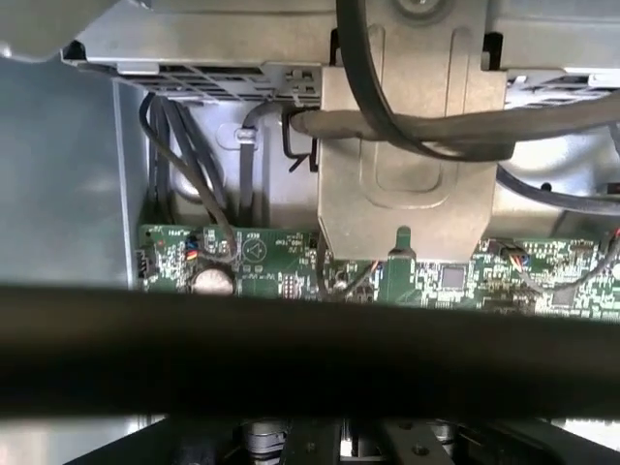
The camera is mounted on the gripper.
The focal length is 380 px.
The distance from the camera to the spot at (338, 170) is 0.10 m.
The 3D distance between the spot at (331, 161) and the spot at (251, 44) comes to 0.04 m.
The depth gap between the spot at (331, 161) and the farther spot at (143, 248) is 0.09 m.
